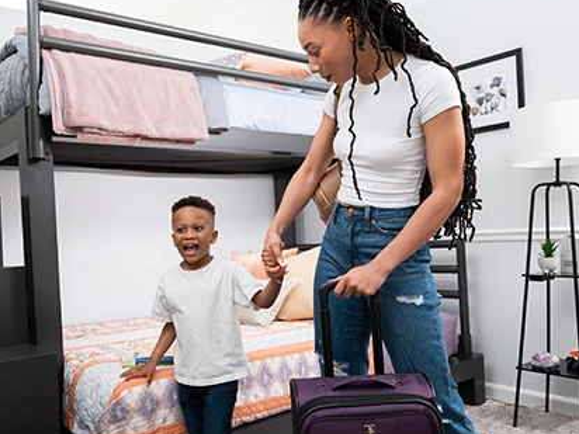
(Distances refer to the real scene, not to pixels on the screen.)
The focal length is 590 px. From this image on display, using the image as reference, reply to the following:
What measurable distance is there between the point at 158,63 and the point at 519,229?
5.96 feet

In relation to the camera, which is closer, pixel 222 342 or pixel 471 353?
pixel 222 342

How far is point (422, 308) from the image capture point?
1.26m

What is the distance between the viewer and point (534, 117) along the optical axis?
241cm

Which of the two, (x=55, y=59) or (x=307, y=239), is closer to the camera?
(x=55, y=59)

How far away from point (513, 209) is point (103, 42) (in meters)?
2.00

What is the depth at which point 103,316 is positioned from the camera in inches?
119

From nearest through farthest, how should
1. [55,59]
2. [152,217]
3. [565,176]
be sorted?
[55,59] → [565,176] → [152,217]

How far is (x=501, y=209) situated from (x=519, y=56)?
0.71 metres

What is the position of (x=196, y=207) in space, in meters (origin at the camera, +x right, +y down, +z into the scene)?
(-0.28, -0.03, 1.73)

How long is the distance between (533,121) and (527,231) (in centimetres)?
62

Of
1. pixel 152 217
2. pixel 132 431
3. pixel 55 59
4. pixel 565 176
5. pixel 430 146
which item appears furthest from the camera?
pixel 152 217

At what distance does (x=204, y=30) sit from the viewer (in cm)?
454

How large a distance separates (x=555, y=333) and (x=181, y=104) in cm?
196

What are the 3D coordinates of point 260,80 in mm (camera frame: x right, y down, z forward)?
(-132, -600, 2627)

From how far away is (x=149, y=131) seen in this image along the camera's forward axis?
2.14 metres

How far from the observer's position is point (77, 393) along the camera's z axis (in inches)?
69.7

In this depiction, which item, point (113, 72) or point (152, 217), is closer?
point (113, 72)

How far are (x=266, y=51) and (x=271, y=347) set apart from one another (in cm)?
136

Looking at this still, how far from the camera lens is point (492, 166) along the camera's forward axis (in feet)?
9.75

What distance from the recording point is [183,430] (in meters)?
1.76

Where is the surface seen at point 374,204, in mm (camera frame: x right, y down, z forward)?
(178, -25, 1270)

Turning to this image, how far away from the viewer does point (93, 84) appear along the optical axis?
2.03m
